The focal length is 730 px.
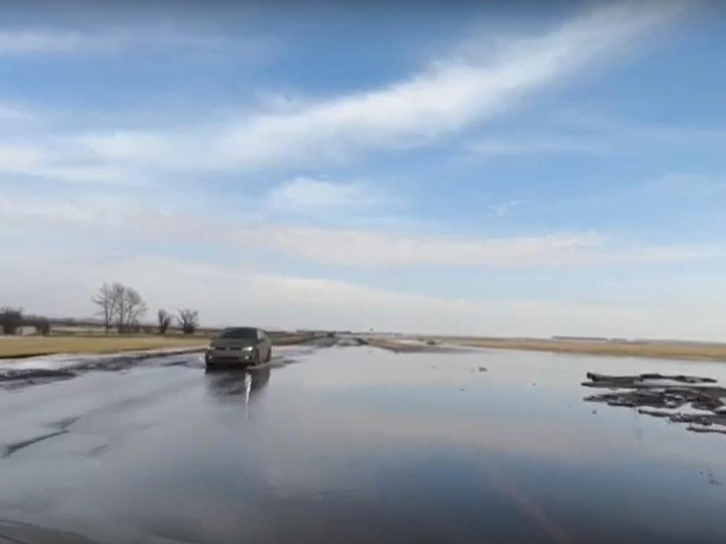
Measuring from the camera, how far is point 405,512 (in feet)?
25.5

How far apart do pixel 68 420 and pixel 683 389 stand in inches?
900

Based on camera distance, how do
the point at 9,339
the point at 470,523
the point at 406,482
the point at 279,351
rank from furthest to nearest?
1. the point at 9,339
2. the point at 279,351
3. the point at 406,482
4. the point at 470,523

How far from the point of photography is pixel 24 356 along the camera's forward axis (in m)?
35.2

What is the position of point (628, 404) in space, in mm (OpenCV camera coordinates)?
(7830, 3919, 21516)

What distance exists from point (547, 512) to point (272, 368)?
24.0m

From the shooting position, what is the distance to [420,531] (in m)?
7.10

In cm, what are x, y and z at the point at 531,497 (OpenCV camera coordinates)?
(202, 270, 875)

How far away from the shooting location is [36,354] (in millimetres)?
37281

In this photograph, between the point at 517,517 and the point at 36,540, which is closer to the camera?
the point at 36,540

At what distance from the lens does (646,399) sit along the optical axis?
23.3 m

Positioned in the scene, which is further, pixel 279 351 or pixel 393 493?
pixel 279 351

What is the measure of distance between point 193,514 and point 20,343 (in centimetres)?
5265

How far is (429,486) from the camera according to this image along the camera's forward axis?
909 cm

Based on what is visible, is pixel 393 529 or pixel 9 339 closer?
pixel 393 529

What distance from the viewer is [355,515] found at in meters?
7.58

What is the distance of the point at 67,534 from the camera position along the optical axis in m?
6.55

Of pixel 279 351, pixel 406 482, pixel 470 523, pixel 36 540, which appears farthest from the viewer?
pixel 279 351

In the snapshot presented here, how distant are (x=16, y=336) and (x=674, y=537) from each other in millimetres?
81235

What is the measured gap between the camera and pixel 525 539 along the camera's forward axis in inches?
273

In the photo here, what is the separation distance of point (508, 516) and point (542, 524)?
401mm

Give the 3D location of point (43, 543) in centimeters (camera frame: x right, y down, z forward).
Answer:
(-274, 233, 625)

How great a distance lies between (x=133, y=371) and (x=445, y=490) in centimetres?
2119
